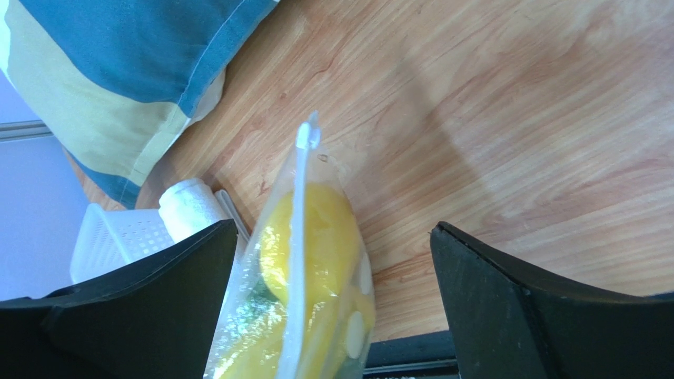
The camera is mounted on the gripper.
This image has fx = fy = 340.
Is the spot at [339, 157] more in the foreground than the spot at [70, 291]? No.
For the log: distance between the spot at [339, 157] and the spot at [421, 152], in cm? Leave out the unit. 8.0
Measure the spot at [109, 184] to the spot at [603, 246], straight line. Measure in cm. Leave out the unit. 55.4
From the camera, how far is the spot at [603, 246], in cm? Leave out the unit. 20.8
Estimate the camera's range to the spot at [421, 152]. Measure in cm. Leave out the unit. 26.3
